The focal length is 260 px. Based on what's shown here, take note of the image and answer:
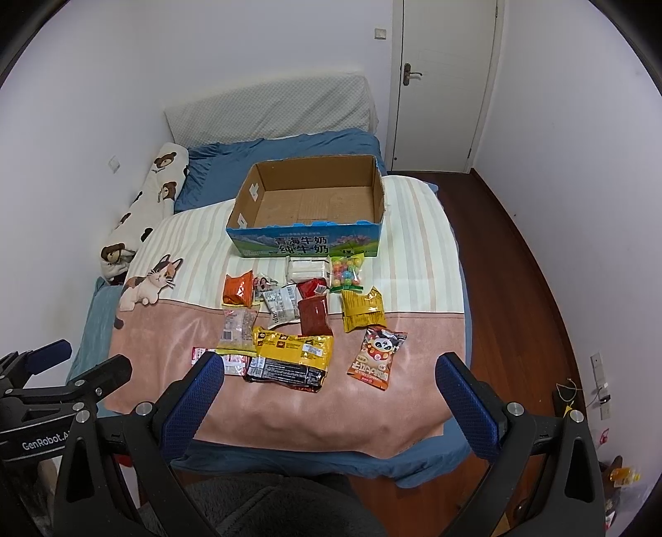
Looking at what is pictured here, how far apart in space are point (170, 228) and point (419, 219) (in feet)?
2.316

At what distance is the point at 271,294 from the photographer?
514mm

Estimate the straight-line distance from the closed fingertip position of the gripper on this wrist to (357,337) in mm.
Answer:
362

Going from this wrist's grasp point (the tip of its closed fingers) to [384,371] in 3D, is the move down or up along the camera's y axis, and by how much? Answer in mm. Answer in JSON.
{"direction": "down", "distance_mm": 123}

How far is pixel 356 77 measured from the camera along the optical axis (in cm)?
129.1

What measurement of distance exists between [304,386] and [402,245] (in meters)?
0.365

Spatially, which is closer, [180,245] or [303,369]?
[303,369]

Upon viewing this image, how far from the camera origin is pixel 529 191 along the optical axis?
1.318 metres

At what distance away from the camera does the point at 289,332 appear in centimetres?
50.3

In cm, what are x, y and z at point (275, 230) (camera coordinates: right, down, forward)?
(-11.4, -10.0, 49.5)

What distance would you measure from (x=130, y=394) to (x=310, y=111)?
1.813 m

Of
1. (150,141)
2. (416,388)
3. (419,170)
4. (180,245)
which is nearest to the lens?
(416,388)

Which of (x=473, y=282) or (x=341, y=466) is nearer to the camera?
(x=341, y=466)

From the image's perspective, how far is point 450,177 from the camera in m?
1.975

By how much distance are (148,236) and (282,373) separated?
0.620 m

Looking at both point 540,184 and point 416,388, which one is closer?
point 416,388

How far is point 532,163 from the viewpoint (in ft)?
3.963

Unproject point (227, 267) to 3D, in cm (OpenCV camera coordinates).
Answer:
(-24.9, -3.1, 57.1)

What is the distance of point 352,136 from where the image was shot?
1.532 meters

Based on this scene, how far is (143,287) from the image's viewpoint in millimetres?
537

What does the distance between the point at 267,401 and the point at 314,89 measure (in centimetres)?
176.2

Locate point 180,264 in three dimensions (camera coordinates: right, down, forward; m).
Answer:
(-0.390, -0.040, 0.571)

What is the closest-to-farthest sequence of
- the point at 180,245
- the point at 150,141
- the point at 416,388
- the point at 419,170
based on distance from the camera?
the point at 416,388 → the point at 180,245 → the point at 150,141 → the point at 419,170

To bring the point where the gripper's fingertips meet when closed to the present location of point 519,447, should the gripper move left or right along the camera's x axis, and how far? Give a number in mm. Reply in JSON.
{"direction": "right", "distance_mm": 57}

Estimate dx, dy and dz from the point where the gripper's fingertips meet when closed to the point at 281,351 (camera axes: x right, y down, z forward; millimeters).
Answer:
(-95, 98, 329)

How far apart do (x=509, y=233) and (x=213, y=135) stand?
2.345 metres

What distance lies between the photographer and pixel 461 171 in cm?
200.2
